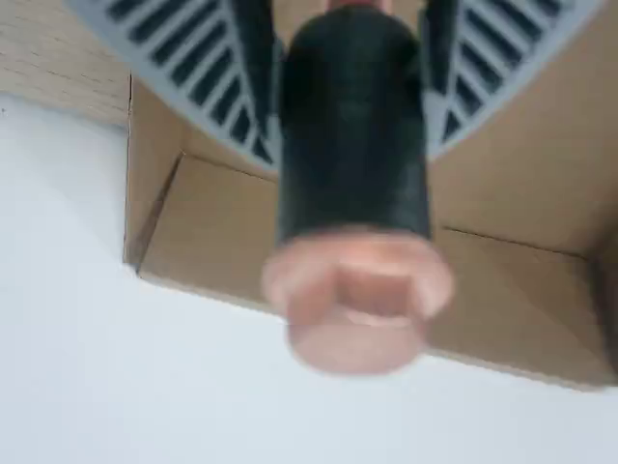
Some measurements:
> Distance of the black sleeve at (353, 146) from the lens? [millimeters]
~101mm
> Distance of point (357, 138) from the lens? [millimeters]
~102mm
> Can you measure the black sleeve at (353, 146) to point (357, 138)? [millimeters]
~2mm
